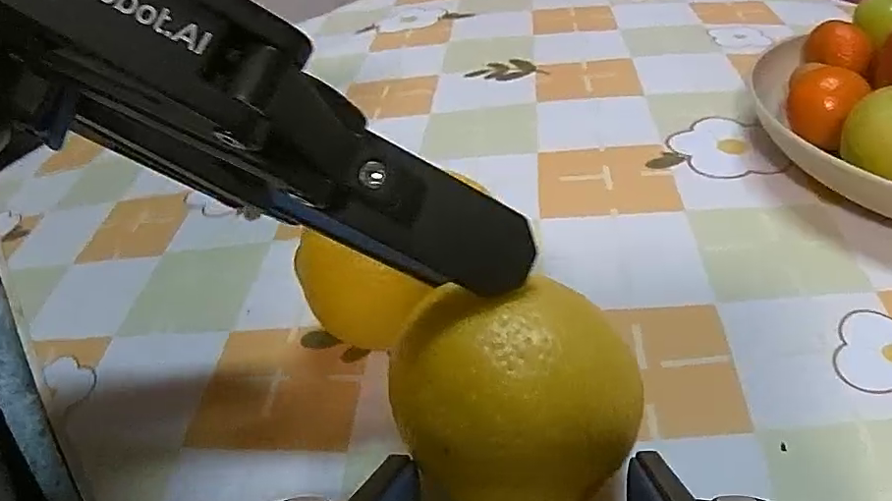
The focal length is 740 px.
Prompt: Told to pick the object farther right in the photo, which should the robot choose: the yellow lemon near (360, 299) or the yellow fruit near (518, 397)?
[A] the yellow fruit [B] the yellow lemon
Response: A

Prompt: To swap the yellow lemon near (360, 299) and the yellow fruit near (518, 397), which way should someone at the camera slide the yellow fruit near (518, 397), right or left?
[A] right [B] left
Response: B

